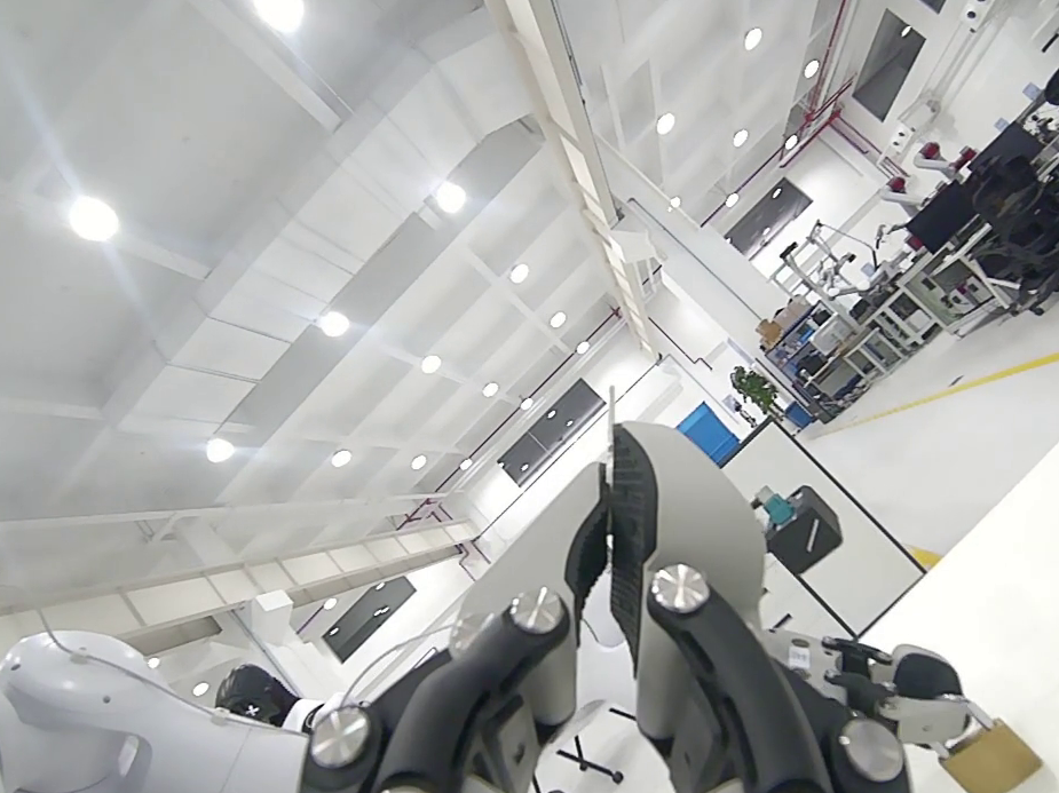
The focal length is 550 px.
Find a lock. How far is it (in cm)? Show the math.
Location: (994, 755)
Edge pixels: (957, 782), (1010, 729)
Apparent span = √((1010 − 957)² + (782 − 729)²) = 75 px
Actual span ≈ 4.4 cm
Depth = focal length × actual span / apparent span = 550 × 4.4 / 75 = 32.3 cm
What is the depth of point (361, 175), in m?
3.04
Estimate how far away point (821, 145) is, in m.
6.13
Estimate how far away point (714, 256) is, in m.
5.14
